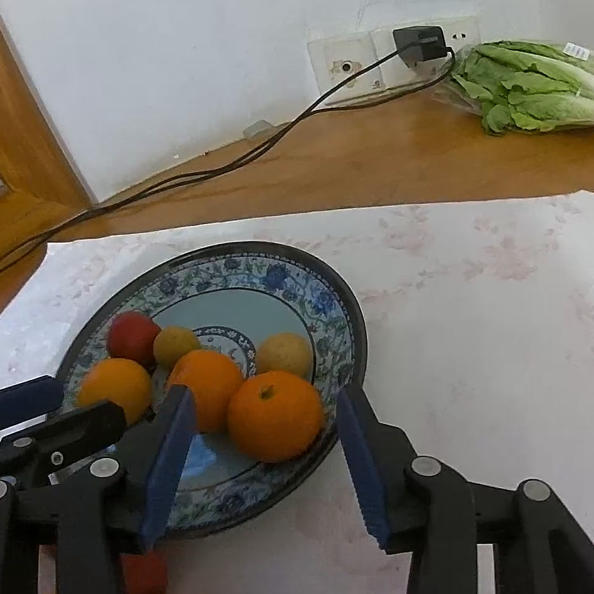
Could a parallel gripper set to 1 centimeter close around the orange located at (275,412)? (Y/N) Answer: N.
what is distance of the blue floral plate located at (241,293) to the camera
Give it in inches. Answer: Its depth is about 8.9 inches.
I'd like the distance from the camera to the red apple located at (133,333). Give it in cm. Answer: That's 19.3 centimeters.
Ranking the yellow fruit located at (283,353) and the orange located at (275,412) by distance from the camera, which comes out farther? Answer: The farther one is the yellow fruit.
